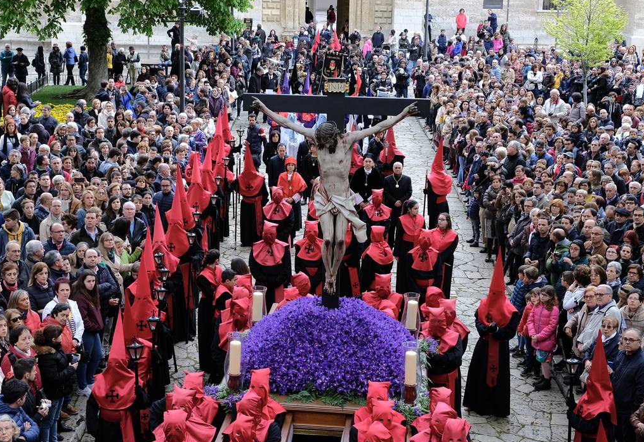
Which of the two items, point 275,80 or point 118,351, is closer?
point 118,351

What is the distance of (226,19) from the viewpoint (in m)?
29.5

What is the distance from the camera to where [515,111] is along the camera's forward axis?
22.7 meters

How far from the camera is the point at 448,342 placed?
10925mm

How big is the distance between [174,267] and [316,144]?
3.96m

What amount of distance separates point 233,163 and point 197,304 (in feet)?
17.5

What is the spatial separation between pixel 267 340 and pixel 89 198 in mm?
4606

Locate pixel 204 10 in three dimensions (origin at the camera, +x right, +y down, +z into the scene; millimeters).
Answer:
(-3499, -6282, 29408)

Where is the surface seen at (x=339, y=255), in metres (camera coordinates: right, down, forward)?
(0.17, 0.35, 9.97)

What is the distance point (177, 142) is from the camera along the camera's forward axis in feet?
61.1

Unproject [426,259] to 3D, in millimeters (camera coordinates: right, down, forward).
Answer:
(1447, 526, 13813)

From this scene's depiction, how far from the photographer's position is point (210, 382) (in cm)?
1183

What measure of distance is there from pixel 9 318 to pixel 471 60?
25.3 m

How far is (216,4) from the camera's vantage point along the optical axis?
2915cm

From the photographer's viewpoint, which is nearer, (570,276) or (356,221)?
(356,221)

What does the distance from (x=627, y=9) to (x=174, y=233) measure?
3625 centimetres

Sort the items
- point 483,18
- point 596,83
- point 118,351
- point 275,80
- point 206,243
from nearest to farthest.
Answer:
point 118,351
point 206,243
point 596,83
point 275,80
point 483,18

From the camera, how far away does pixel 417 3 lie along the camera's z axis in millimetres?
44594

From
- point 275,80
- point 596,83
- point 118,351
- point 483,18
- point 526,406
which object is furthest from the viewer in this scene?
point 483,18

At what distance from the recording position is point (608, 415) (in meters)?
9.56

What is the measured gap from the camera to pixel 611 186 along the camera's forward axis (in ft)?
49.3

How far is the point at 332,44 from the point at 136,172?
19.0 metres

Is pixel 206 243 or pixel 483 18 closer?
pixel 206 243
